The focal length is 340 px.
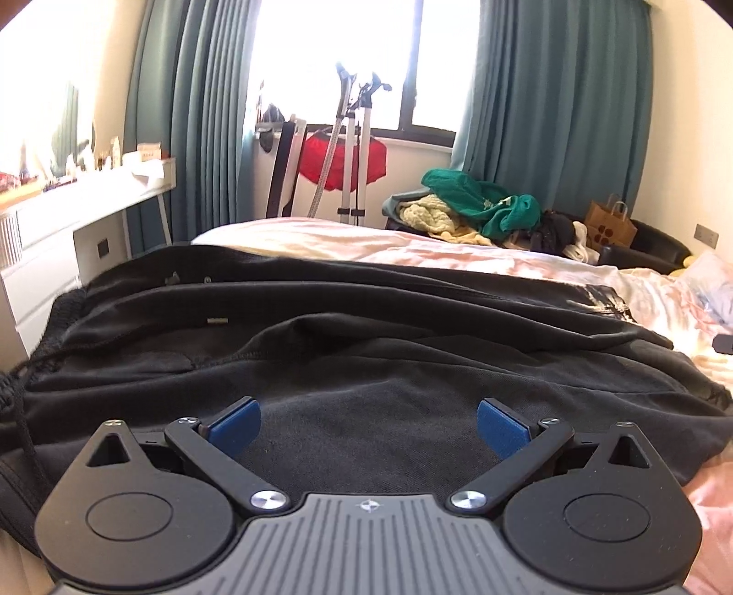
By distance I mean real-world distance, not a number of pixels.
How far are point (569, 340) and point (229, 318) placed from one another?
1.317 ft

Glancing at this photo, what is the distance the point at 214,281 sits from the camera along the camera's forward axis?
391mm

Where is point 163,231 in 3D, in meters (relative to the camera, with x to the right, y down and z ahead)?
(-1.142, -0.485, 1.597)

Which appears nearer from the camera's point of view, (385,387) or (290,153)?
(385,387)

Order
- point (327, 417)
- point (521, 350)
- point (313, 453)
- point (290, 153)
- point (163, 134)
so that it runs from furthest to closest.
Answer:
point (163, 134) > point (290, 153) > point (521, 350) > point (327, 417) > point (313, 453)

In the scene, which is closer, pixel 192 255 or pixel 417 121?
pixel 192 255

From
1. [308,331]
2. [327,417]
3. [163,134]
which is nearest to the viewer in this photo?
[327,417]

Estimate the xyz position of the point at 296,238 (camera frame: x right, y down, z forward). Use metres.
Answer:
(-0.132, -0.146, 0.593)

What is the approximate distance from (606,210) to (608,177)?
340 mm

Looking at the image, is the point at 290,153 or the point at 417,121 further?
the point at 417,121

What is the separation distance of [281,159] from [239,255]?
2.274 ft

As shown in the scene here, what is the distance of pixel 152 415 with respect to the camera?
204 millimetres

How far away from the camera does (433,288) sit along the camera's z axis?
42.2 centimetres

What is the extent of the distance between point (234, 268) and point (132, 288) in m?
0.141

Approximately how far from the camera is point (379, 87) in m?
0.934

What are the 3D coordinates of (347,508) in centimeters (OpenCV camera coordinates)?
(-0.4, 3.6, 5.8)

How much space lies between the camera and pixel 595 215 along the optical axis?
5.050 feet

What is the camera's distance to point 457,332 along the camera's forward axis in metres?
0.370

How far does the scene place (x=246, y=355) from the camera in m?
0.289

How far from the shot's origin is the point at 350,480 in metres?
0.189

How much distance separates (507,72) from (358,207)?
1165 millimetres

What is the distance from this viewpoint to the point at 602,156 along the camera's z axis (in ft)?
5.116

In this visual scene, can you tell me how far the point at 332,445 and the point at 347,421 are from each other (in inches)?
0.98
